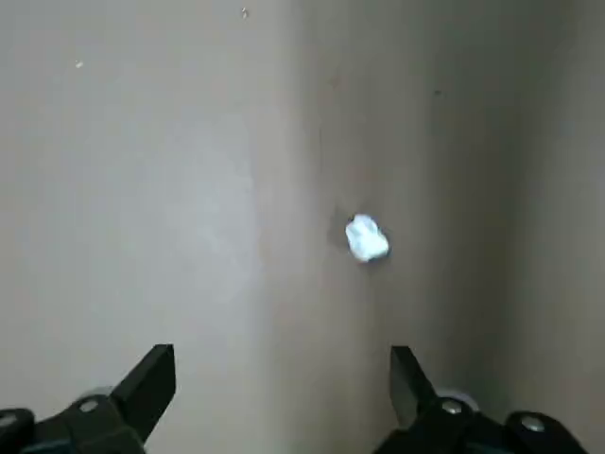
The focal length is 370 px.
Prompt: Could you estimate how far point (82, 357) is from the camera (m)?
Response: 0.417 m.

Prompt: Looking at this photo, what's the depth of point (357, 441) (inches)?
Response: 18.0 in.

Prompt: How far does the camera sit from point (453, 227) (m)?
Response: 0.382 m.

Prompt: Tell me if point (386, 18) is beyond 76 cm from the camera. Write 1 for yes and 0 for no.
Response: 0

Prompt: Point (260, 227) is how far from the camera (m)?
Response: 0.379 m.

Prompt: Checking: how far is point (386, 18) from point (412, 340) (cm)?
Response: 33.4 cm.

